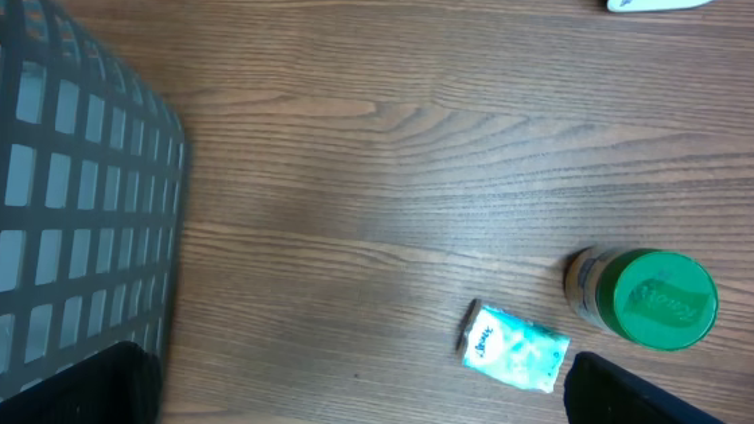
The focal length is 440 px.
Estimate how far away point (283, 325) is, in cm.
38.7
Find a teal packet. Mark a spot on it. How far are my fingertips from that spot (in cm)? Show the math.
Where the fingertips would meet: at (354, 370), depth ≈ 9.5 cm
Teal packet: at (510, 349), depth ≈ 34.3 cm
Ahead = object depth - fingertip depth = 34.3 - 9.5 = 24.8 cm
Right of the fingertips ≈ 12.1 cm
Down from the fingertips ≈ 7.2 cm
Distance = sqrt(ahead^2 + right^2 + down^2) = sqrt(24.8^2 + 12.1^2 + 7.2^2) = 28.5 cm
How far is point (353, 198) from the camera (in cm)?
38.5
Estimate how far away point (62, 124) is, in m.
0.206
